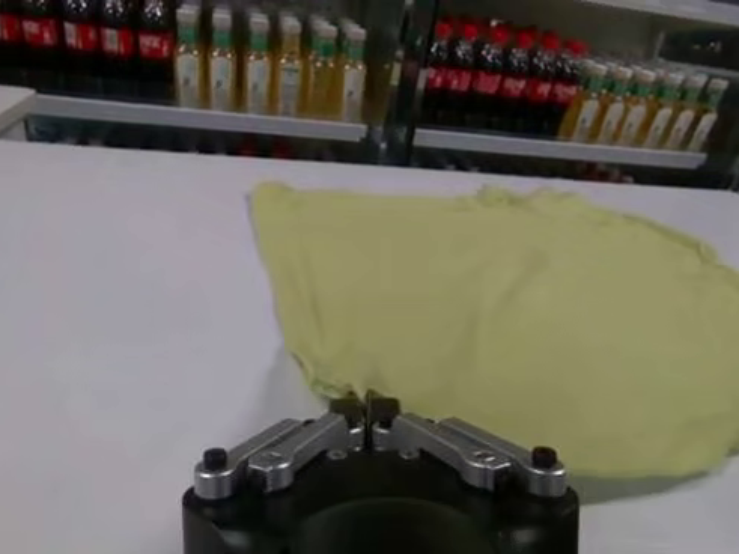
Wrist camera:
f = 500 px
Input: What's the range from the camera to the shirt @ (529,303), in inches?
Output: 17.0 inches.
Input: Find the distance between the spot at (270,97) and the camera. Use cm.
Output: 110.0 centimetres.
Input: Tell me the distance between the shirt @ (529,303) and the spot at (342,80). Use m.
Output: 0.851 metres.
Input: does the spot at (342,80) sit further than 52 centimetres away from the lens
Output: Yes.
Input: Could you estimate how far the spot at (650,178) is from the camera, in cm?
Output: 161.1 centimetres.
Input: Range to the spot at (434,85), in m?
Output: 1.176 metres.
